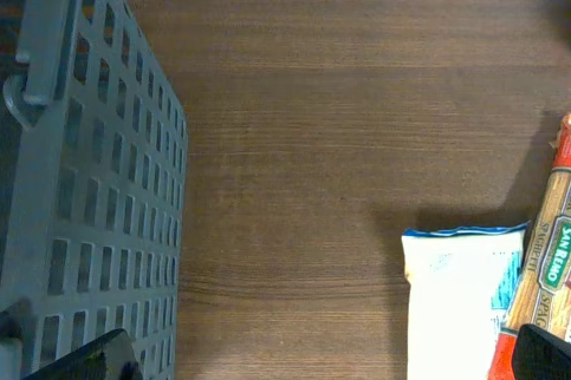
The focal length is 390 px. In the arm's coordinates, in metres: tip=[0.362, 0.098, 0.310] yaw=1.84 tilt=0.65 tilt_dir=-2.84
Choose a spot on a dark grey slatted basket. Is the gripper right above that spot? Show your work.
Dark grey slatted basket: pixel (86, 254)
Going straight down, the gripper lands at: (332, 302)
Offset right in the image ≈ -0.128 m
Offset up in the image ≈ 0.031 m
Image right, in the arm's axes = (cos(yaw), sin(yaw)) = (cos(1.84), sin(1.84)) = (-0.266, 0.964)
Image up, in the arm's axes = (-sin(yaw), cos(yaw)) = (-0.964, -0.266)
Move = offset right × image right + offset up × image up = -0.128 × (-0.266, 0.964) + 0.031 × (-0.964, -0.266) = (0.004, -0.132) m
New position = tip + move = (0.362, 0.098) + (0.004, -0.132) = (0.366, -0.034) m
Length of the move = √(0.004² + (-0.132)²) = 0.132 m
Lined up (within 0.02 m)? 0.132 ≥ 0.02, so no
